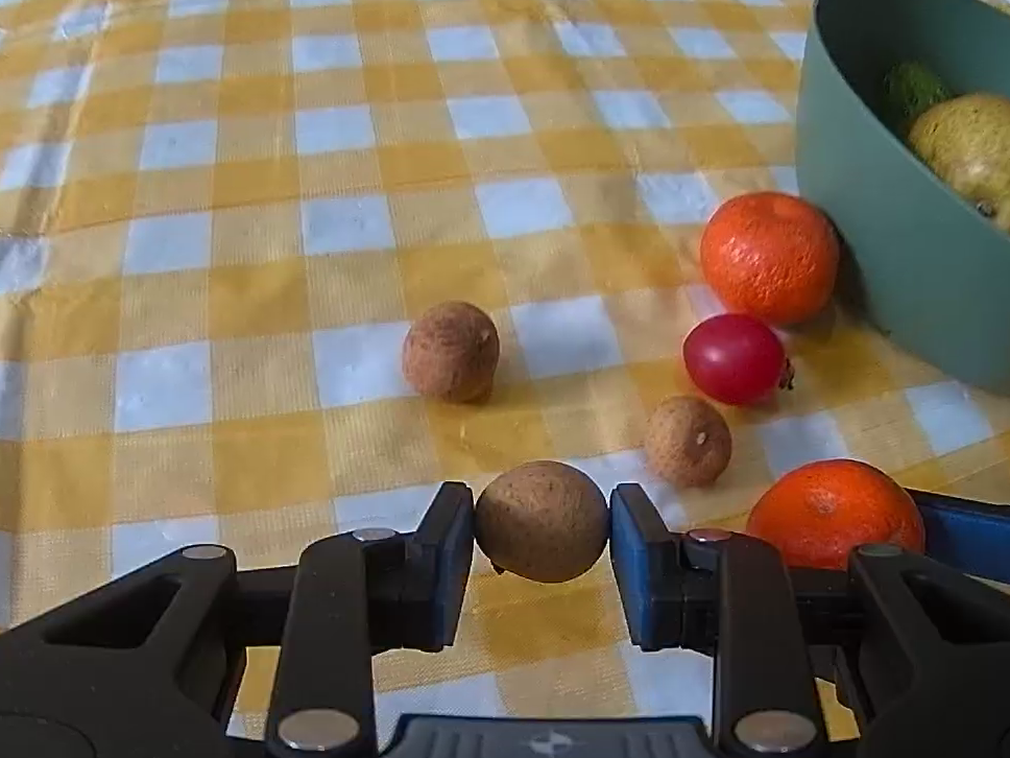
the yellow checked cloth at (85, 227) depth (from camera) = 237 millimetres
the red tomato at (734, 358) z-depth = 221 millimetres
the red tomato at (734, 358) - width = 29 millimetres
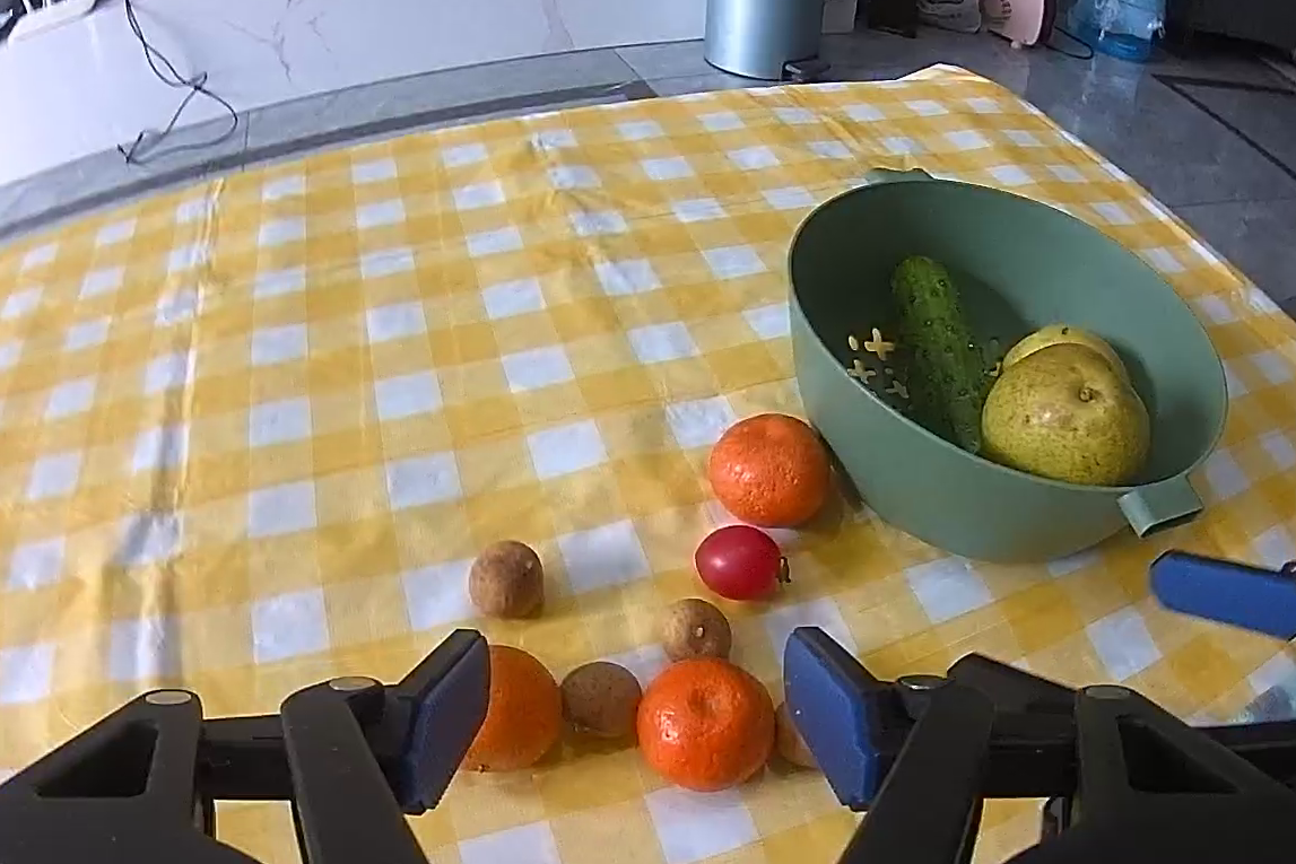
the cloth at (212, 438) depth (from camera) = 357 millimetres
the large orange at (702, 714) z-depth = 241 millimetres
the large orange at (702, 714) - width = 41 millimetres
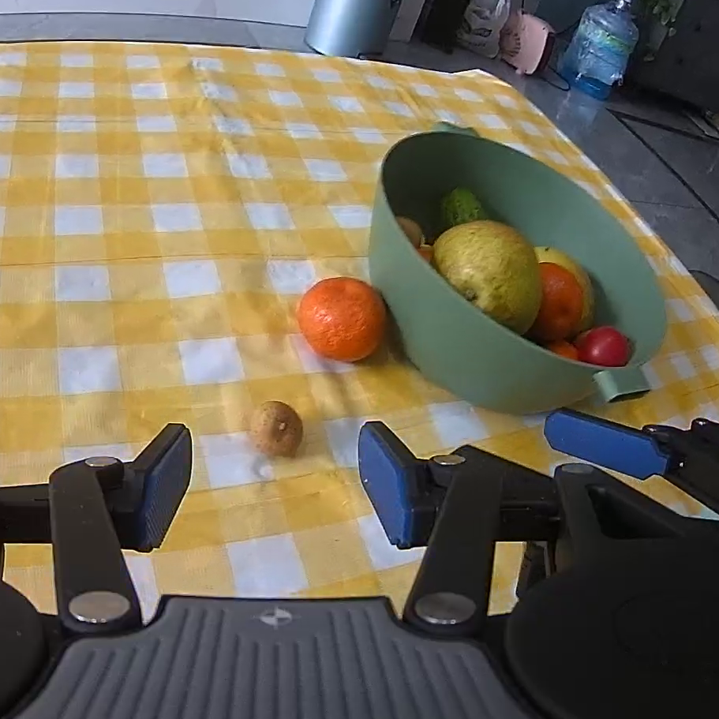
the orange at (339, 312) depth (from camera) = 291 millimetres
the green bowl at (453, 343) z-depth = 270 millimetres
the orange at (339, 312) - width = 45 millimetres
